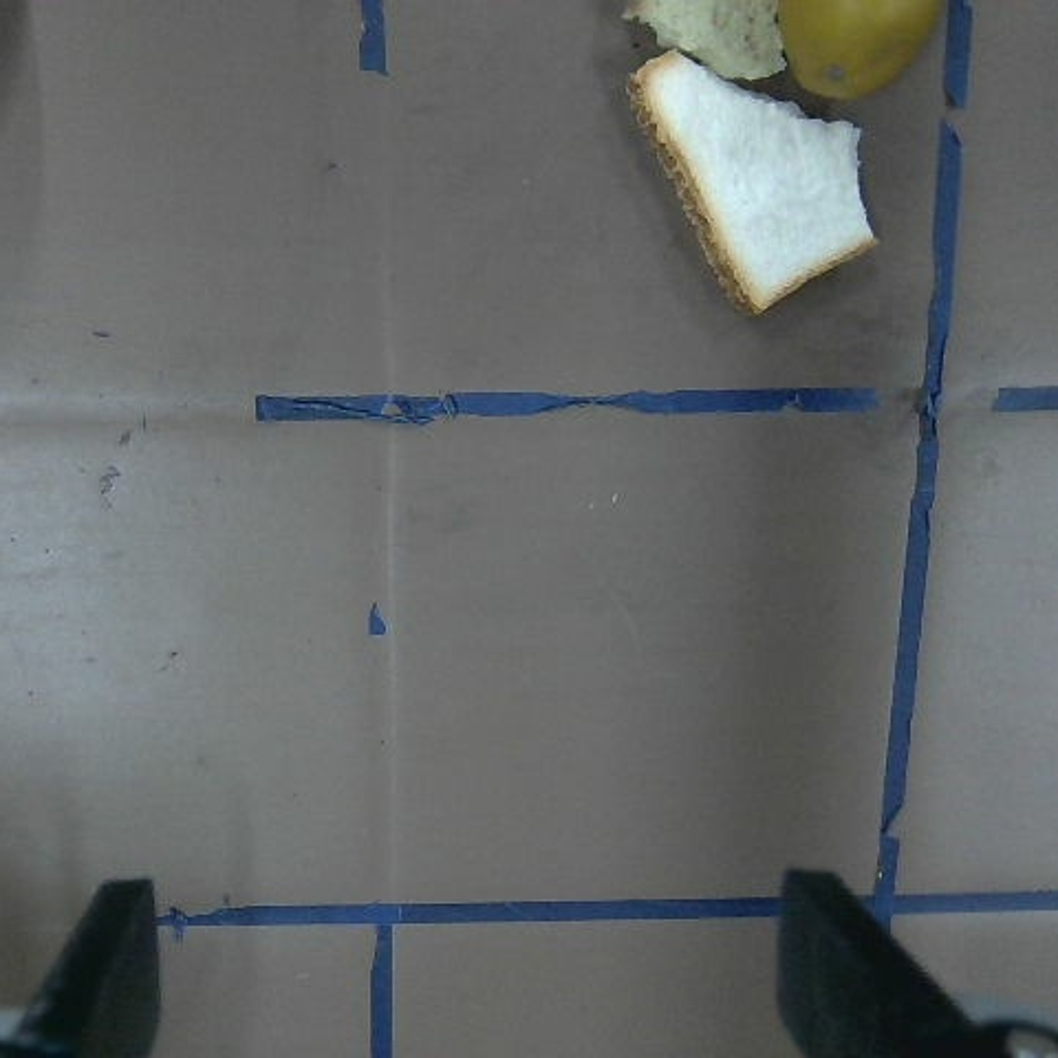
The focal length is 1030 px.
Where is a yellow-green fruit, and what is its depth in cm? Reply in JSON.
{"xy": [849, 45], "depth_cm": 36.7}
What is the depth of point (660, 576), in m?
0.456
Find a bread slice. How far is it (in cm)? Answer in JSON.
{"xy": [765, 175], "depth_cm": 40.9}
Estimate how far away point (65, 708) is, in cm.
46.6
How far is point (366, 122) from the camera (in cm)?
41.9
